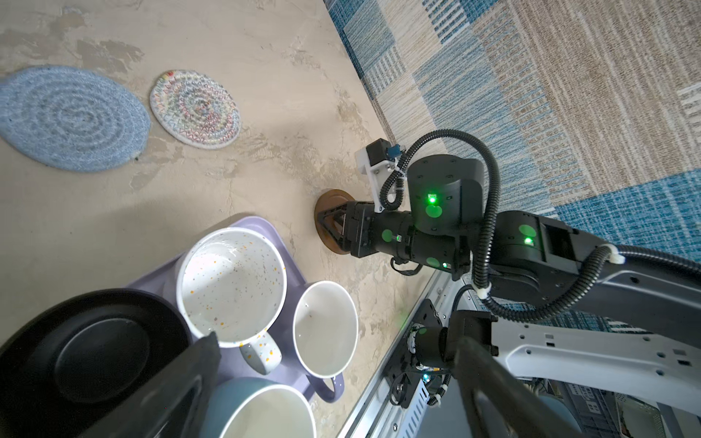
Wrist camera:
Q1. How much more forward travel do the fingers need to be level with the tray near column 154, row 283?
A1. 12.9 cm

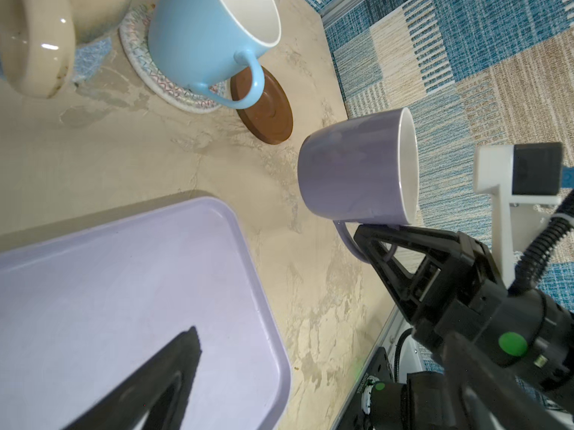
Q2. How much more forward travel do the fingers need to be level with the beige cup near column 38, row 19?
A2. 7.7 cm

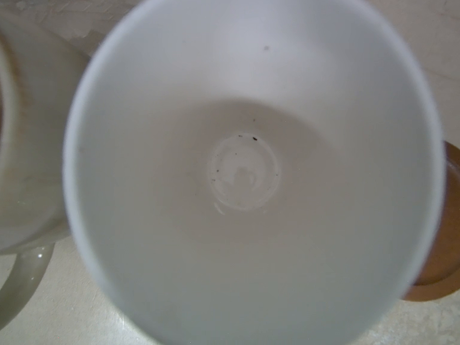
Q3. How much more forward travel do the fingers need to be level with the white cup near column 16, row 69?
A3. 0.9 cm

